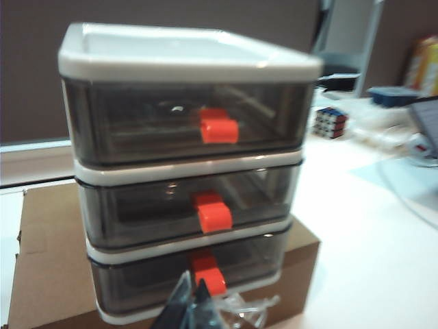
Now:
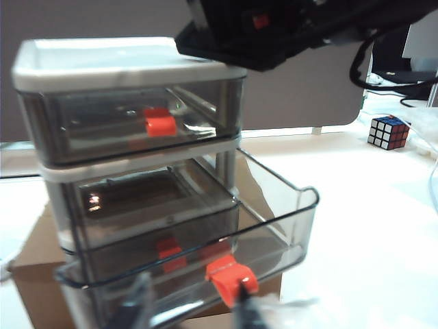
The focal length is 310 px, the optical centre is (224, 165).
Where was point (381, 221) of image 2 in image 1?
[353, 208]
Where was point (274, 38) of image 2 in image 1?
moved
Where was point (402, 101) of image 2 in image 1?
[326, 92]
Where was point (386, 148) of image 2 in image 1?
[330, 137]
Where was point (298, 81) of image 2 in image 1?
hidden
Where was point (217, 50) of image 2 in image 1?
moved
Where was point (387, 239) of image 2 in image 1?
[364, 225]
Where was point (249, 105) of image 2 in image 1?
hidden
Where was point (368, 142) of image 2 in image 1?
[313, 132]
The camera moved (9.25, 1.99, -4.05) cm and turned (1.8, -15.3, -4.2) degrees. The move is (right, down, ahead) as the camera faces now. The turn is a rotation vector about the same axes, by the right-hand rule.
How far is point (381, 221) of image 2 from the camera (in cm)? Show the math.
In image 1: (353, 208)
Lens distortion: small
Without the rotation = (353, 208) rotated by (-1.8, 15.3, 4.2) degrees = (462, 241)
Shift in x = 462 − 381 = 81 px
Pixels from centre = 462 − 224 = 238 px
Depth = (focal length × move right − pixels from centre × move ahead) ÷ shift = (310 × 9.25 − 238 × (-4.05)) ÷ 81 = (2867.5 − (-963.9)) ÷ 81 = 3831.4 ÷ 81 = 47.3 cm
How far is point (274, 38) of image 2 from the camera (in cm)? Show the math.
In image 1: it moved, so can't triangulate
Estimated depth ≈ 16.8 cm
